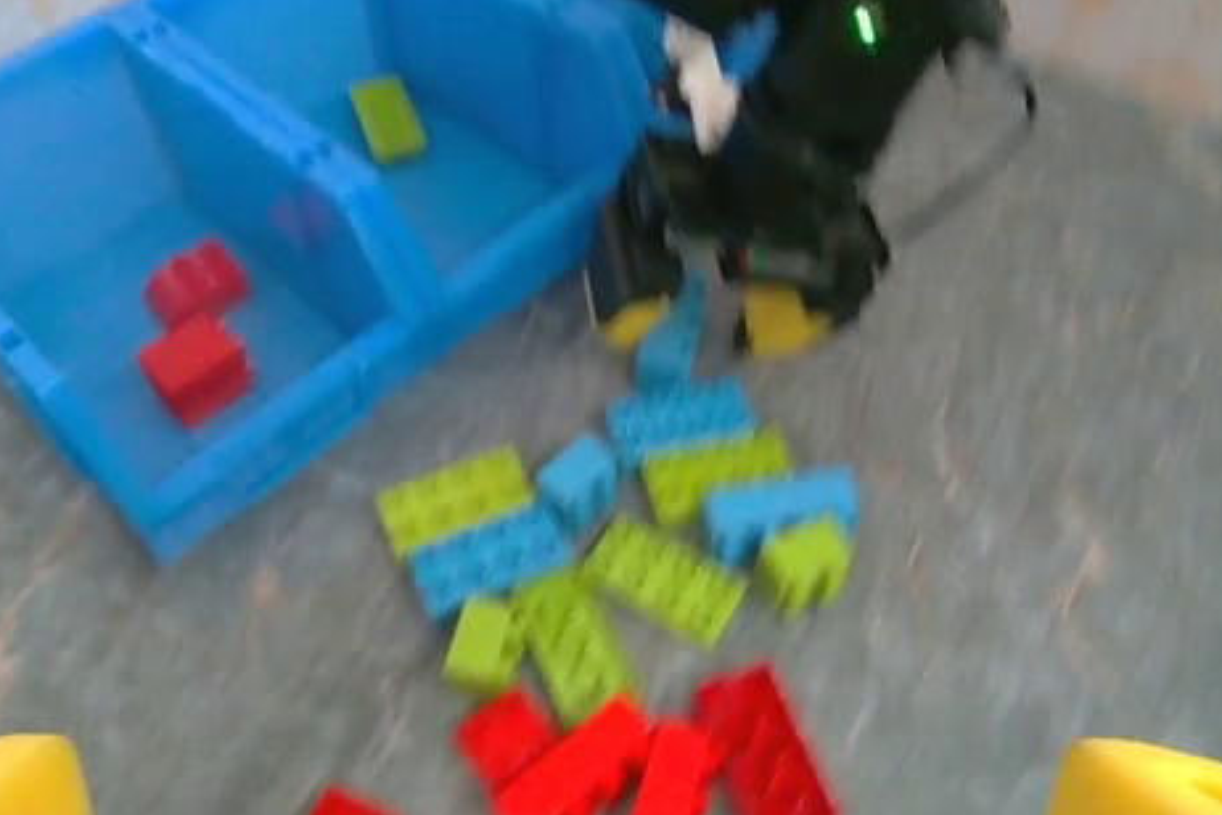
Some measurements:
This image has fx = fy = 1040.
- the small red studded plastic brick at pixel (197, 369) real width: 4.3 centimeters
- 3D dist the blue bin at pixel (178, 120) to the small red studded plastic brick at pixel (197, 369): 13.8 centimeters
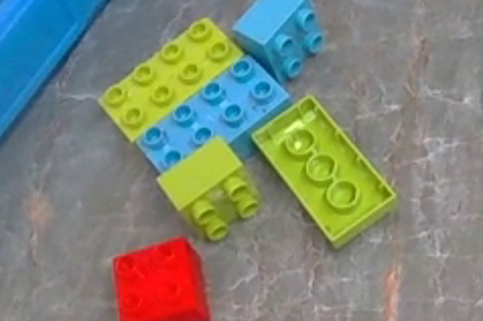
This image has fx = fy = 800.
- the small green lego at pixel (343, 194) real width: 3.2 centimeters
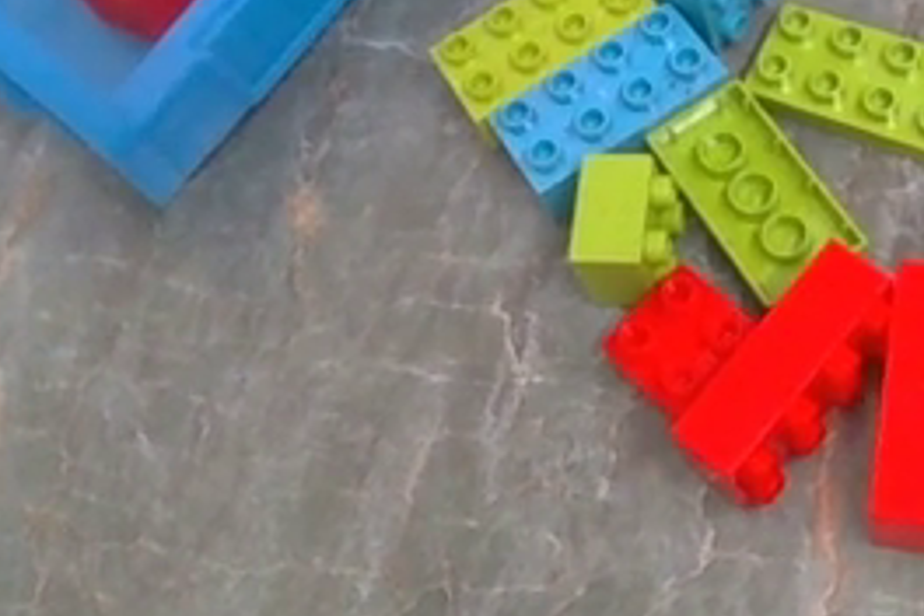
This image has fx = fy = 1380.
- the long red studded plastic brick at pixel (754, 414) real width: 2.9 centimeters
